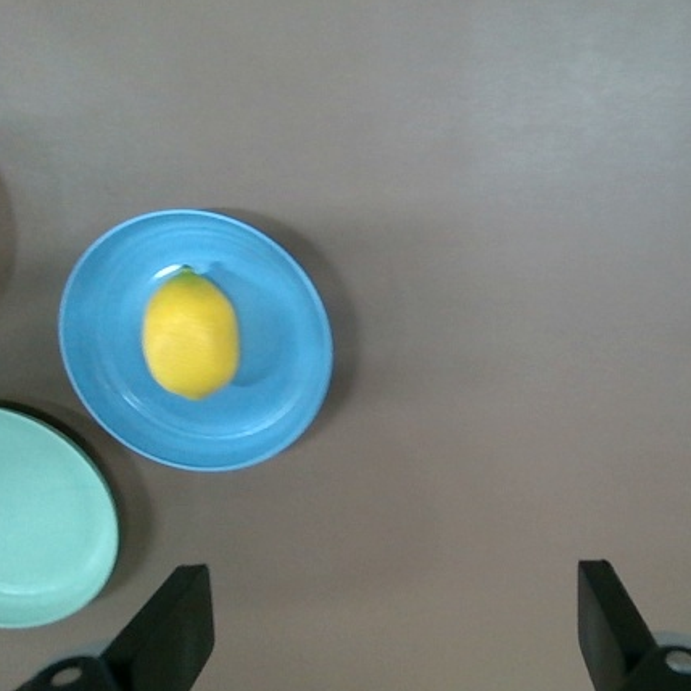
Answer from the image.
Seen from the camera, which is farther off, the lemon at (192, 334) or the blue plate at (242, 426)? The blue plate.
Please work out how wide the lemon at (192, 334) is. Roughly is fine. 7 centimeters.
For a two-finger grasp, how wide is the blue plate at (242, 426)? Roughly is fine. 20 centimeters.
